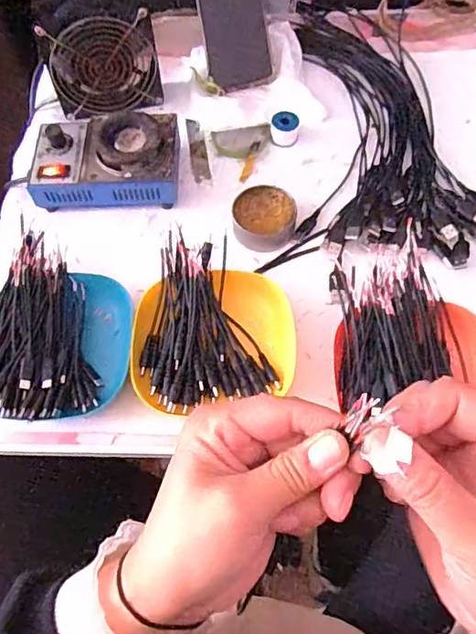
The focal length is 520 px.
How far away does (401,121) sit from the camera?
0.592m

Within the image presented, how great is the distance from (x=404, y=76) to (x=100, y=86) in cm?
35.7

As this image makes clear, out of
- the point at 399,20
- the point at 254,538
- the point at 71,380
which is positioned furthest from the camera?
the point at 399,20

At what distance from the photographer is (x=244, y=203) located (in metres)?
0.528

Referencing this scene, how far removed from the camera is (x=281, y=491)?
0.226 meters

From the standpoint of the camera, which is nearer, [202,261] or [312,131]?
[202,261]

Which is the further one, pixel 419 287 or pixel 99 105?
pixel 99 105

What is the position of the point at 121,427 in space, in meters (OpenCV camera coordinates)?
(-0.102, 0.097, 0.451)

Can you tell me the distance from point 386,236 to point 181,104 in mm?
297

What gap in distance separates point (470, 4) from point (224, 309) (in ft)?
1.653

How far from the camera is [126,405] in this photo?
1.504ft

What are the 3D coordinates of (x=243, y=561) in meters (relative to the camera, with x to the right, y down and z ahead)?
(0.002, 0.110, 0.231)

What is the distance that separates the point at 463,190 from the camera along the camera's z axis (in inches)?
21.22

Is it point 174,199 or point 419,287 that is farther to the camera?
point 174,199

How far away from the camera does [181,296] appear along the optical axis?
461mm

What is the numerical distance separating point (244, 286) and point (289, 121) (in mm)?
215

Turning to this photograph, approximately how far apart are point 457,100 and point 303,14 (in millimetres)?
230

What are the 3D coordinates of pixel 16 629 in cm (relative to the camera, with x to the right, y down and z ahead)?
(-10.9, 15.5, 24.9)

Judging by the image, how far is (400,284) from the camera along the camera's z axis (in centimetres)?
45.3

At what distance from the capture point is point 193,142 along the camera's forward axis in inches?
23.46

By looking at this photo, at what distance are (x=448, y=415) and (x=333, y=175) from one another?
39.0 cm

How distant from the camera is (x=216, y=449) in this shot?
0.237 metres

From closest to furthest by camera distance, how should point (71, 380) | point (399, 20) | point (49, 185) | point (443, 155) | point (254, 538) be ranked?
1. point (254, 538)
2. point (71, 380)
3. point (49, 185)
4. point (443, 155)
5. point (399, 20)
